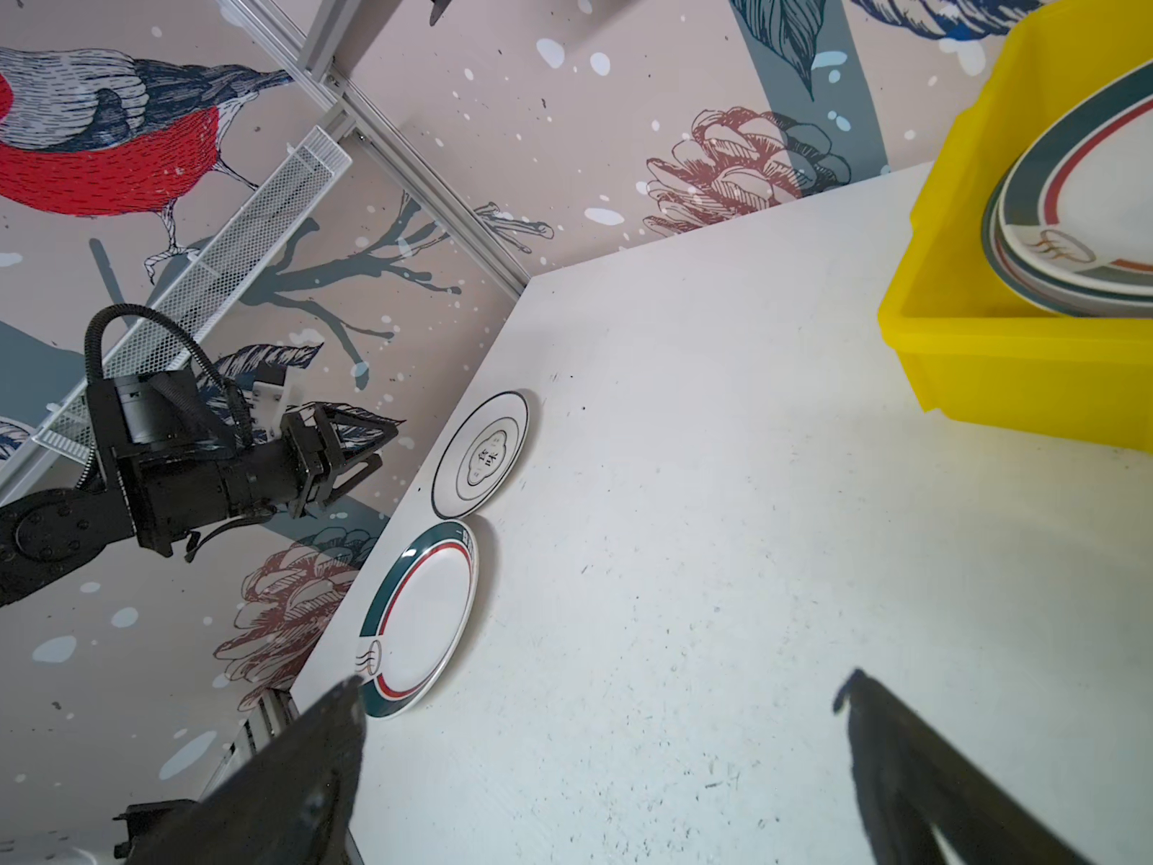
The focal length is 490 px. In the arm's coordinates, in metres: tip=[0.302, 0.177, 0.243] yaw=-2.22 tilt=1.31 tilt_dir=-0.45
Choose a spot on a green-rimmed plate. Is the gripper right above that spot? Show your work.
Green-rimmed plate: at (1150, 202)
Spot straight below the gripper: (898, 836)
Gap right in the image ≈ 0.223 m
Gap up in the image ≈ 0.213 m
Image right, in the arm's axes = (cos(yaw), sin(yaw)) = (cos(-2.22), sin(-2.22)) = (-0.605, -0.797)
Image up, in the arm's axes = (-sin(yaw), cos(yaw)) = (0.797, -0.605)
Move = gap right * image right + gap up * image up = 0.223 * (-0.605, -0.797) + 0.213 * (0.797, -0.605) = (0.035, -0.307) m
New position = tip + move = (0.302, 0.177) + (0.035, -0.307) = (0.337, -0.130) m
Distance to move = sqrt(0.035^2 + (-0.307)^2) = 0.309 m
Lined up (within 0.02 m)? 0.309 >= 0.02, so no
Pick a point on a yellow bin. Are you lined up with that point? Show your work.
Yellow bin: at (1102, 376)
Spot straight below the gripper: (898, 836)
Gap right in the image ≈ 0.155 m
Gap up in the image ≈ 0.130 m
Image right, in the arm's axes = (cos(yaw), sin(yaw)) = (cos(-2.22), sin(-2.22)) = (-0.605, -0.797)
Image up, in the arm's axes = (-sin(yaw), cos(yaw)) = (0.797, -0.605)
Move = gap right * image right + gap up * image up = 0.155 * (-0.605, -0.797) + 0.130 * (0.797, -0.605) = (0.010, -0.202) m
New position = tip + move = (0.302, 0.177) + (0.010, -0.202) = (0.312, -0.025) m
Distance to move = sqrt(0.010^2 + (-0.202)^2) = 0.202 m
Lined up (within 0.02 m)? 0.202 >= 0.02, so no
